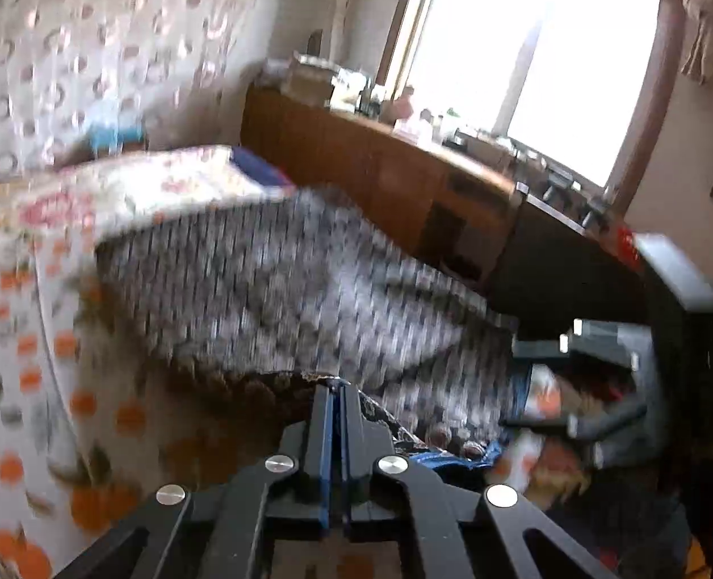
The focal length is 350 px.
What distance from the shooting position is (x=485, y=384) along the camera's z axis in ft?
0.845

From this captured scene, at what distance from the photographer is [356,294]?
31.3 centimetres

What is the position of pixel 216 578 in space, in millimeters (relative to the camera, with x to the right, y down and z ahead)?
(-22, 46, 39)

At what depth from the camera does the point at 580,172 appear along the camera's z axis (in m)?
1.361

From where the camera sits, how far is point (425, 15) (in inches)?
60.52

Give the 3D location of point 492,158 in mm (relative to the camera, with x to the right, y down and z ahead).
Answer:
(646, -624, 1501)

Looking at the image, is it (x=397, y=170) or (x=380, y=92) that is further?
(x=380, y=92)

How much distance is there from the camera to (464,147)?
5.120ft

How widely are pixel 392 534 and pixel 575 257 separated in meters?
0.793

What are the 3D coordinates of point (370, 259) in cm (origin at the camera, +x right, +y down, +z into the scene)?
(1.4, -3.0, 35.9)

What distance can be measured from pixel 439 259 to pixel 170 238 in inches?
60.34

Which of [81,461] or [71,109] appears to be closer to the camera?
[81,461]

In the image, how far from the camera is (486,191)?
1.250 m

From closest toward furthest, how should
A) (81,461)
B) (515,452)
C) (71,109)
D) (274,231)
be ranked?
(81,461), (515,452), (274,231), (71,109)

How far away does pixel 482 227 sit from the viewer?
4.289 feet

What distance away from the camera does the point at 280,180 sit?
125.7cm

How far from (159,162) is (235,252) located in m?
1.164

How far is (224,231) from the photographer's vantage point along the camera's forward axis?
0.313 metres

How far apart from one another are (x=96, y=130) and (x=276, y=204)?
1.832m

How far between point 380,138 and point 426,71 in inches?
26.25

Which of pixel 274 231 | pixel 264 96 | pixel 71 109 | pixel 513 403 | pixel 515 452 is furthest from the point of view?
pixel 264 96

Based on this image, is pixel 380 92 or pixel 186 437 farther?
pixel 380 92

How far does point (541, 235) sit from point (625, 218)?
0.950 m
